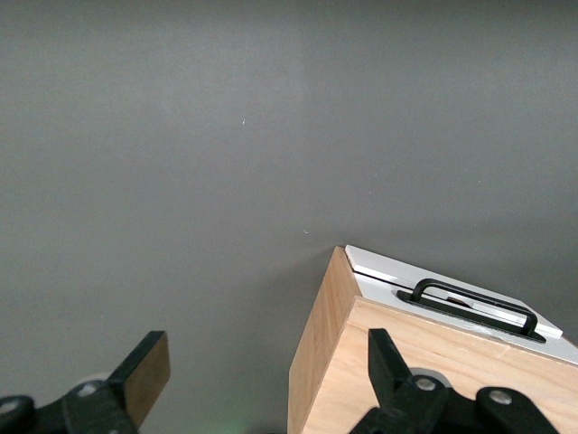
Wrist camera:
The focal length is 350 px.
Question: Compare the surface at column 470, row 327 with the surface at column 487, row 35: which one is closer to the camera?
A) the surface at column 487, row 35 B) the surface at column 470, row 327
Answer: B

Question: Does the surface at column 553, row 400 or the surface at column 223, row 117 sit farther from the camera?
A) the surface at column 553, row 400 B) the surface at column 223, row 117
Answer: B

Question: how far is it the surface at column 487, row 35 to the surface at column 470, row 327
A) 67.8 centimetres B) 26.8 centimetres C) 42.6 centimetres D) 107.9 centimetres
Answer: C

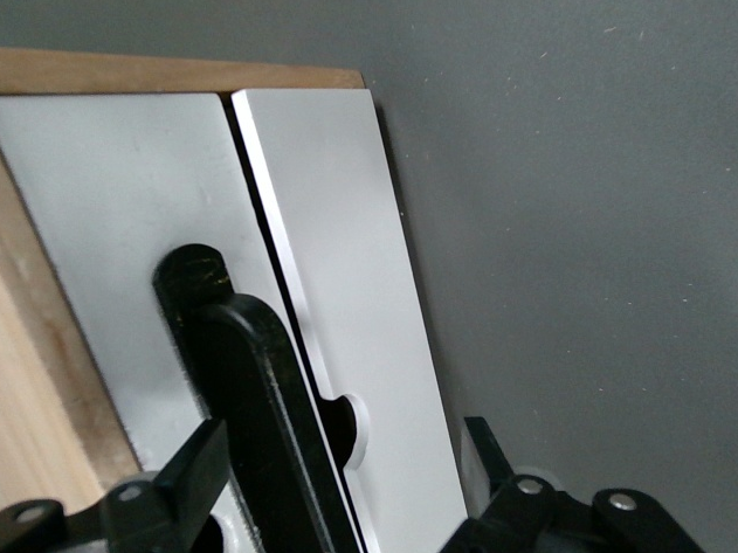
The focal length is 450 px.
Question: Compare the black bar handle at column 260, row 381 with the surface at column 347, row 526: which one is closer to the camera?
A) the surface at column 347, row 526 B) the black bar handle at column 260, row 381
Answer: B

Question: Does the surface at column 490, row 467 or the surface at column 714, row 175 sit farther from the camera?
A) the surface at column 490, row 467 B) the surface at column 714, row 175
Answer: B

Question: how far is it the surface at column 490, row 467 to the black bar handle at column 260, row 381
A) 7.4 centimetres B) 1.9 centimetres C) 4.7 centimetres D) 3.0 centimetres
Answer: A

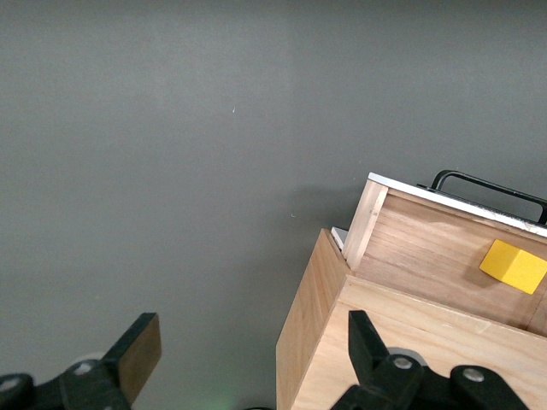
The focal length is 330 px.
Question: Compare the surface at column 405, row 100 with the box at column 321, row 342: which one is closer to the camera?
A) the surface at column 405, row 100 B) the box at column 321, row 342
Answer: B

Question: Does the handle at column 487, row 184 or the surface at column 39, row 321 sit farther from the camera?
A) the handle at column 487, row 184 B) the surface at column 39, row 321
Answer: B

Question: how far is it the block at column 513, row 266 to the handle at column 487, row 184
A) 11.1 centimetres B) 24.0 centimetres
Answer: A

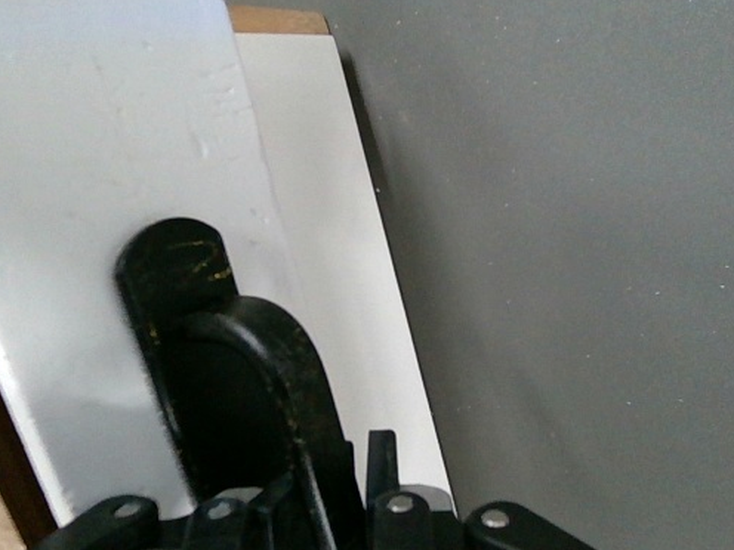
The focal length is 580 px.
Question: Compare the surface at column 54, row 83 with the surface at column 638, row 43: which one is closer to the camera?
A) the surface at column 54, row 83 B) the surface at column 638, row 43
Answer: A

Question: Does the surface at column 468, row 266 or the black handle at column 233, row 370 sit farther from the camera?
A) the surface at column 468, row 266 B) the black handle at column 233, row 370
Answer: A

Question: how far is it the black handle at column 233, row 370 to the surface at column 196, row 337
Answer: 1.2 centimetres

